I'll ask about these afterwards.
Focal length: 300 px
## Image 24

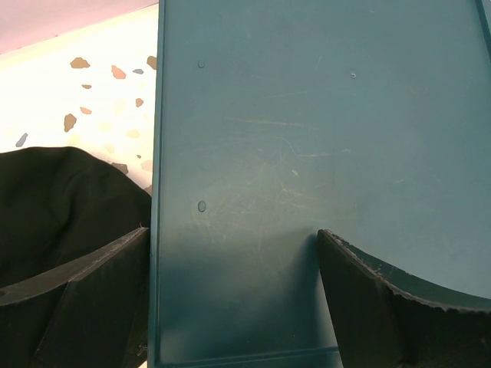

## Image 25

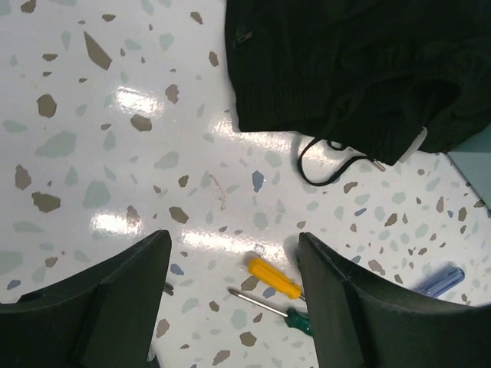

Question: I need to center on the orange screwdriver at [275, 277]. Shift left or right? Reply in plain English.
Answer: The side of the gripper that the orange screwdriver at [275, 277] is on is the right.

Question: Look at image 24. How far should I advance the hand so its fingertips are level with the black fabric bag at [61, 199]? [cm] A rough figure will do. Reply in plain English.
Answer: Counting only the direction the gripper points, the black fabric bag at [61, 199] is ahead of the jaw tips by 8cm.

